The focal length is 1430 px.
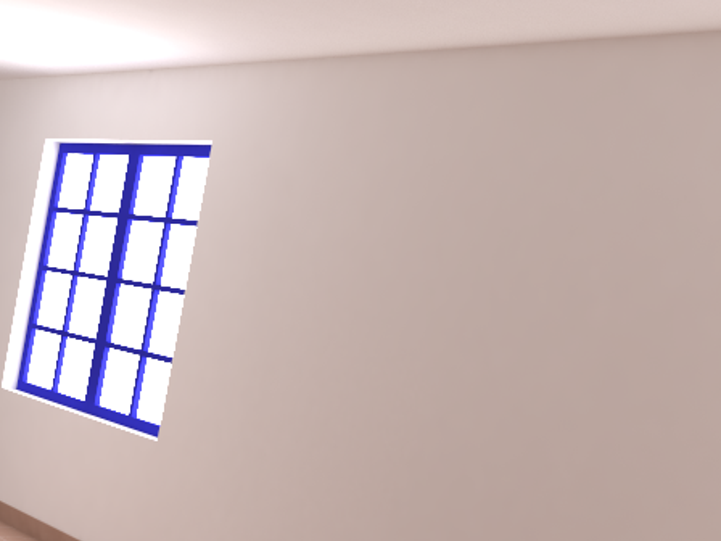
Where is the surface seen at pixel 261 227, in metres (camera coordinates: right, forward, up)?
(-0.44, 6.29, 0.19)

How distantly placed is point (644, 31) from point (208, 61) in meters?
2.54

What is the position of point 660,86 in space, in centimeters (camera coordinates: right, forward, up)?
(95, 476, 58)

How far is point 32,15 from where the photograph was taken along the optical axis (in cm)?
630

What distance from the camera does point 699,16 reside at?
4.50 m

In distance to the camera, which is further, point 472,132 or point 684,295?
point 472,132

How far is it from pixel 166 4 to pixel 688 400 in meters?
2.53

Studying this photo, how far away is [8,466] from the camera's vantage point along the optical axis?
7740 mm

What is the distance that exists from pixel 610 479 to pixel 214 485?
85.8 inches

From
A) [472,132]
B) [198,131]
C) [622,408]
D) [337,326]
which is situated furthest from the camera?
[198,131]

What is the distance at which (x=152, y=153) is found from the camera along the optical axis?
730cm

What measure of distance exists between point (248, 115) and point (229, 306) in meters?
0.88

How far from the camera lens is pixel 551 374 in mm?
4884

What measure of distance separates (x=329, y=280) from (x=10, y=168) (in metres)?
3.18

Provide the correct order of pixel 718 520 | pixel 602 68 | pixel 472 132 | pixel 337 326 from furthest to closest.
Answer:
pixel 337 326
pixel 472 132
pixel 602 68
pixel 718 520

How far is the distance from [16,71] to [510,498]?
4.49 meters

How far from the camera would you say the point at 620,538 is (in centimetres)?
454

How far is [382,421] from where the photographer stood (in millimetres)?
5477

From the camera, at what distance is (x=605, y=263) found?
4.79 m

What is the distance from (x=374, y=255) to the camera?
5.68m

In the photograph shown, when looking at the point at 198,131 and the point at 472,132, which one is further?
the point at 198,131

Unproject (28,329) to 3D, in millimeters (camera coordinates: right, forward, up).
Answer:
(-1898, 8030, -330)

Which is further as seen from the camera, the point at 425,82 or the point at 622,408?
the point at 425,82
